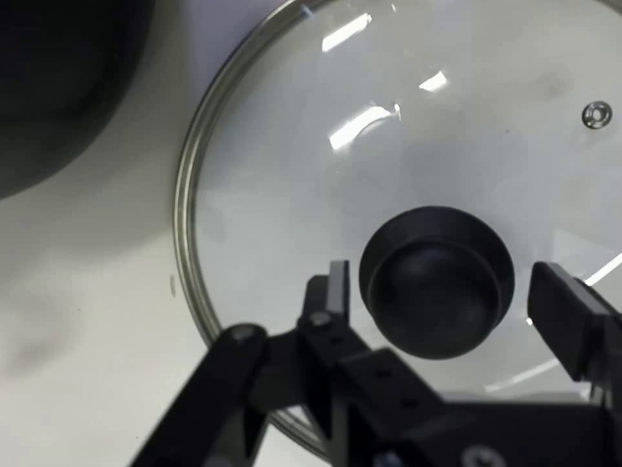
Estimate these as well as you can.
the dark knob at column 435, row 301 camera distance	16.3 cm
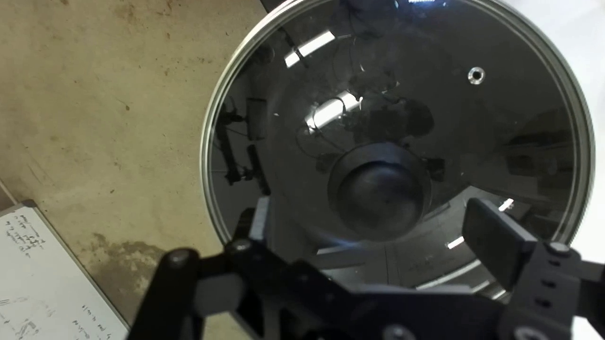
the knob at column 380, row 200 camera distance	18.4 cm
